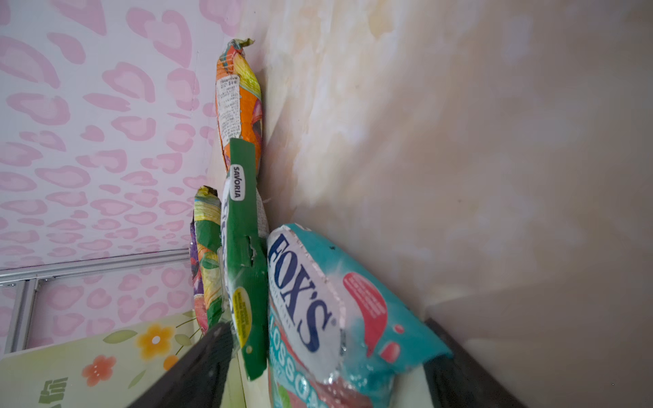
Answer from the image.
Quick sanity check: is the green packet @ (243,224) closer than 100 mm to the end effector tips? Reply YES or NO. YES
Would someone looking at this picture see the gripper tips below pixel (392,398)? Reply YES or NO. NO
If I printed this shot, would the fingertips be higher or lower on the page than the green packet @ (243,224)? lower
